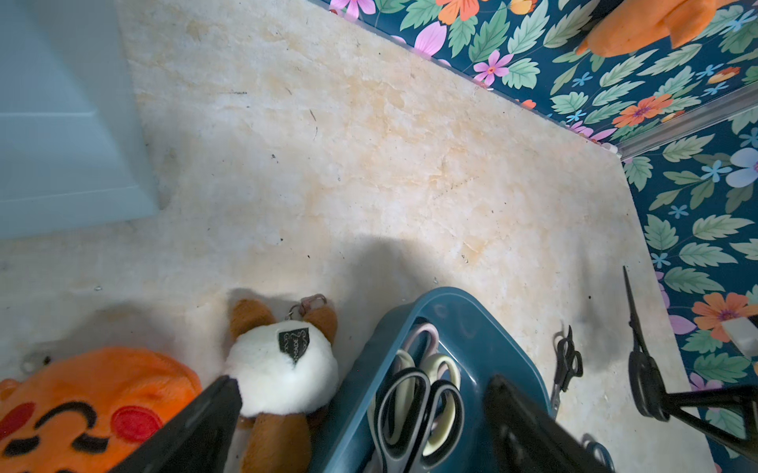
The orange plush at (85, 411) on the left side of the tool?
Yes.
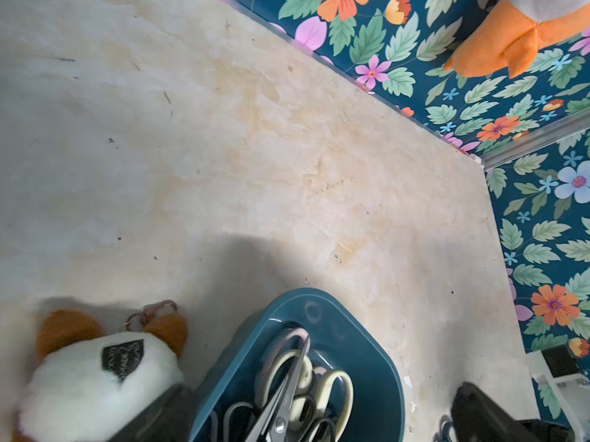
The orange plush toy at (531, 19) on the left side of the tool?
No.
